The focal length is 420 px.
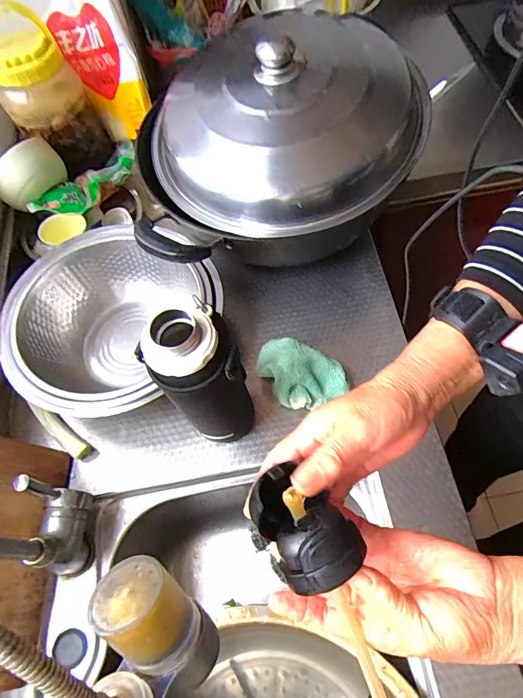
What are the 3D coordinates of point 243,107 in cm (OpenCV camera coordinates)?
(-1.8, -28.5, 52.7)

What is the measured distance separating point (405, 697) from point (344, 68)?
0.712m

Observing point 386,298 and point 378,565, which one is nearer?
point 378,565

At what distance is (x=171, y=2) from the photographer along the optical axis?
839 mm

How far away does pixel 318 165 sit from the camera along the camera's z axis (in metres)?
0.507

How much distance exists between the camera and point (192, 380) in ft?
1.192

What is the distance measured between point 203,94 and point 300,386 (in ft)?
1.380

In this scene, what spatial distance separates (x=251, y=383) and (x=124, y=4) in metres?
0.676

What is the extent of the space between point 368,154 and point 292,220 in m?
0.117

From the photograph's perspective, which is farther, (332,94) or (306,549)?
(332,94)

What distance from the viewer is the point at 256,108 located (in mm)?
525

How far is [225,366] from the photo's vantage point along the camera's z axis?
371 millimetres

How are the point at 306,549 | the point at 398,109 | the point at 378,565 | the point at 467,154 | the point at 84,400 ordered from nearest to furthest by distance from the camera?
the point at 306,549 → the point at 378,565 → the point at 84,400 → the point at 398,109 → the point at 467,154

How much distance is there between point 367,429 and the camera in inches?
10.58

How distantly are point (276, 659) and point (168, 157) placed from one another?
0.673 meters

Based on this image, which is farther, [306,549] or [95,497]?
[95,497]

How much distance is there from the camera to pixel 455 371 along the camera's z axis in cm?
30.0

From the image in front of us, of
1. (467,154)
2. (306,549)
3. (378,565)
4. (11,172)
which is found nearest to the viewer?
(306,549)

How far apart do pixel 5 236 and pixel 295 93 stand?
17.99 inches

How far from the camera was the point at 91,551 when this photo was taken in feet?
1.577

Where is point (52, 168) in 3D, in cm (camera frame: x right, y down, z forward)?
(-30.5, -26.2, 66.4)

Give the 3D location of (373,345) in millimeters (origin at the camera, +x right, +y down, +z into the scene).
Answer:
(153, -2, 557)

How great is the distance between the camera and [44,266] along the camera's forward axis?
58.2 cm
